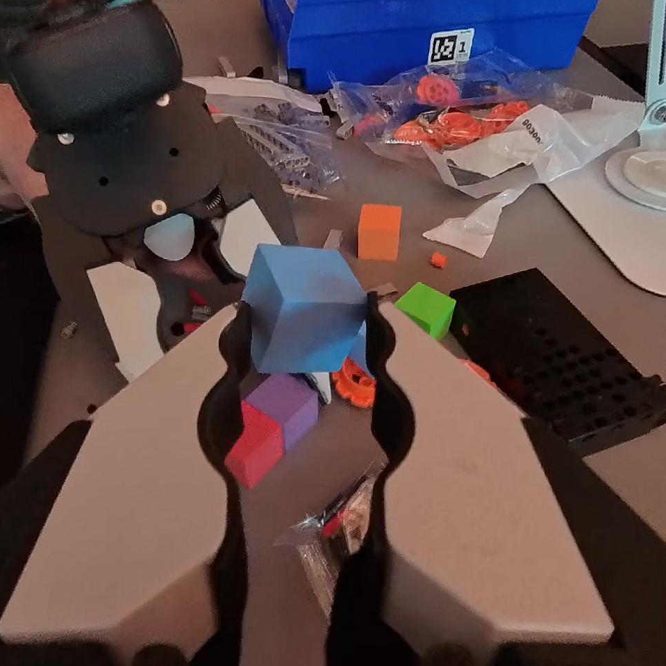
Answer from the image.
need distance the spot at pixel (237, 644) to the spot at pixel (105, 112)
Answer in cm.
18.9 centimeters
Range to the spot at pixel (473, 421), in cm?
9.3 centimeters
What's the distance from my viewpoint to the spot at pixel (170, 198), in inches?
9.0 inches
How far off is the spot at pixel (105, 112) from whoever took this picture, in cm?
15.2 centimeters
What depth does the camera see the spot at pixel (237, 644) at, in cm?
20.7 centimeters
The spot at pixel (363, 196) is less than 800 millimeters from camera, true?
yes
